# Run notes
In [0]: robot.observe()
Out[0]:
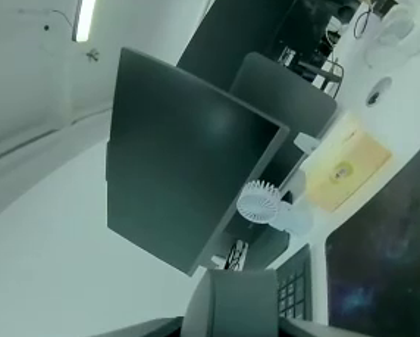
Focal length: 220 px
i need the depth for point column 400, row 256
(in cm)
14.2 cm
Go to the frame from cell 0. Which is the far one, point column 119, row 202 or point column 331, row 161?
point column 119, row 202
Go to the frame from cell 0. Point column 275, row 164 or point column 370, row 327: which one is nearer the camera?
point column 370, row 327
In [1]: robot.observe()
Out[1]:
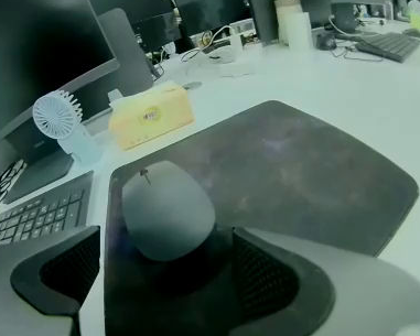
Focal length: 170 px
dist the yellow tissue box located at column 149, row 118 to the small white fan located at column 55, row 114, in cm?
13.7 cm
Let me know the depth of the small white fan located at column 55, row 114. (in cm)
15.6 cm
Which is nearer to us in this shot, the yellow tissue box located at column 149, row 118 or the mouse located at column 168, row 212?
the mouse
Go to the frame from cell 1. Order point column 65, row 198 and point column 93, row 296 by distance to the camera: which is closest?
point column 93, row 296
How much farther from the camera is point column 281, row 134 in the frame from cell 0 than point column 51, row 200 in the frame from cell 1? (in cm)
19.1 cm
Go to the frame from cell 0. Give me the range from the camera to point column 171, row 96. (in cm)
37.6 cm
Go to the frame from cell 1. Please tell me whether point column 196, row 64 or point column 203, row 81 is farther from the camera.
point column 196, row 64
